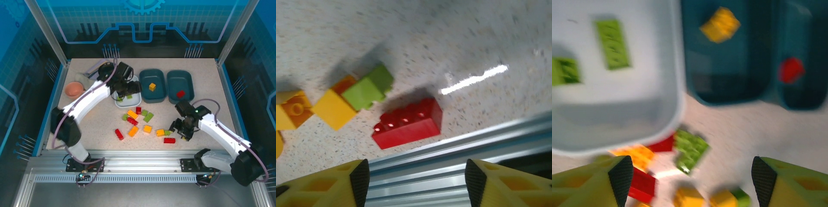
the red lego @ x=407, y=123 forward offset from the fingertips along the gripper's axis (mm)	53
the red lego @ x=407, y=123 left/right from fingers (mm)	7 to the left
